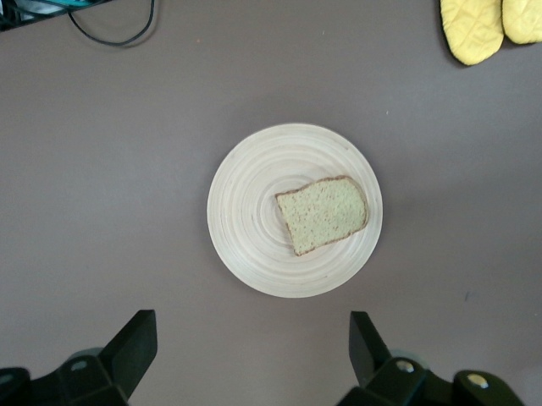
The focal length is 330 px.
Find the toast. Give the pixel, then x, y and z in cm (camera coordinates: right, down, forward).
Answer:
[323,214], at (8.8, 1.4, 57.3)

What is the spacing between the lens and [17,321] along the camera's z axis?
62.5cm

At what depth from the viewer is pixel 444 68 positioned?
1.898 feet

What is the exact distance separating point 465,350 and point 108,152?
30.41 inches

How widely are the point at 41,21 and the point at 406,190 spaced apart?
28.16 inches

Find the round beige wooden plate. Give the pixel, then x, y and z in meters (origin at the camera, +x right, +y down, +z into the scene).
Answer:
(255, 229), at (-0.033, 0.042, 0.598)

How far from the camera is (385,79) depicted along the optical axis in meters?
0.58

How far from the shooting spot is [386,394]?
8.9cm

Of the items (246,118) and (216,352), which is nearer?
(246,118)

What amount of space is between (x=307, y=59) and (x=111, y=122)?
1.211 feet

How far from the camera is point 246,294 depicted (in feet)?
2.05

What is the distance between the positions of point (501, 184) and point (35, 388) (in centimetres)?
70.8

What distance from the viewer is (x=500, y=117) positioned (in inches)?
23.11

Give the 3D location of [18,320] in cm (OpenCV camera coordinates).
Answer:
(-49.0, 21.8, 62.5)

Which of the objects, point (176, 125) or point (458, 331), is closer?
point (176, 125)

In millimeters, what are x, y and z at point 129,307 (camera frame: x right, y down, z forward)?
(-276, 193, 623)

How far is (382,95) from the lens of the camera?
1.920 feet

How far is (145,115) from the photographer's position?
58.7 cm
